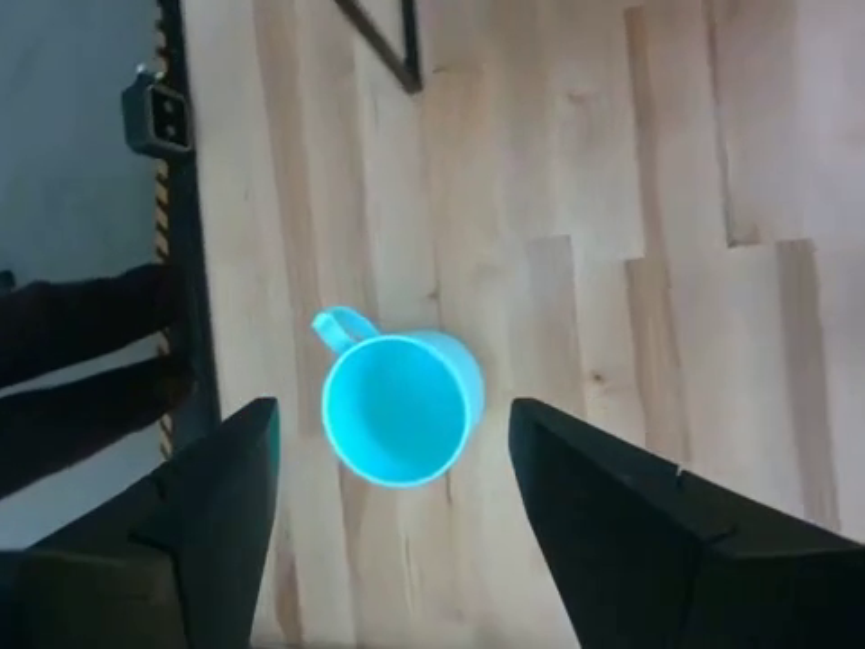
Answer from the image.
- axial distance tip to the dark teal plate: Not visible
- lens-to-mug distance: 41.2 cm
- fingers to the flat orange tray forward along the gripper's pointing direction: Not in the image
